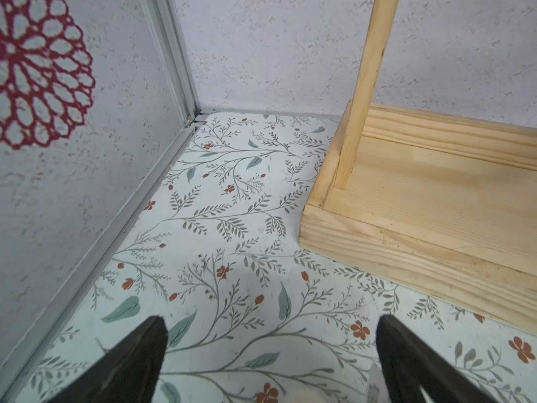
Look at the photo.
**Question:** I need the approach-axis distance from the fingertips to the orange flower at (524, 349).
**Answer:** 5cm.

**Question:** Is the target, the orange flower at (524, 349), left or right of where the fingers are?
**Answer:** Right.

